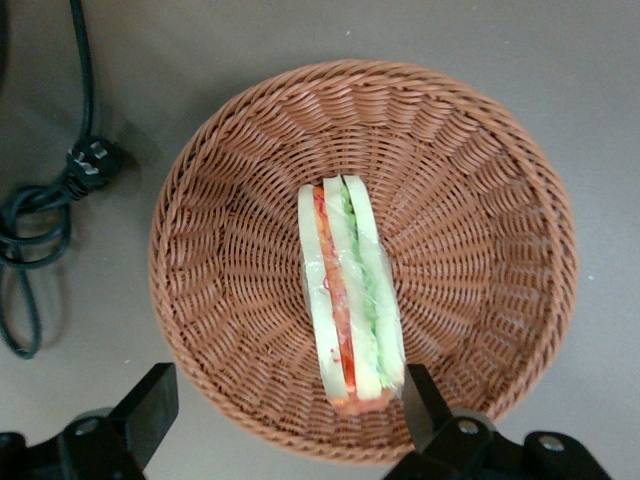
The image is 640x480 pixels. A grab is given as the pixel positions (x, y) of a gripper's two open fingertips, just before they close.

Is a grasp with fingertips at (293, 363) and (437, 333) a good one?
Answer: Yes

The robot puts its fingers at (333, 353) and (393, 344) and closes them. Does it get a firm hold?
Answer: No

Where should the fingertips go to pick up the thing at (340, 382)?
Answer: [[291, 357], [436, 334]]

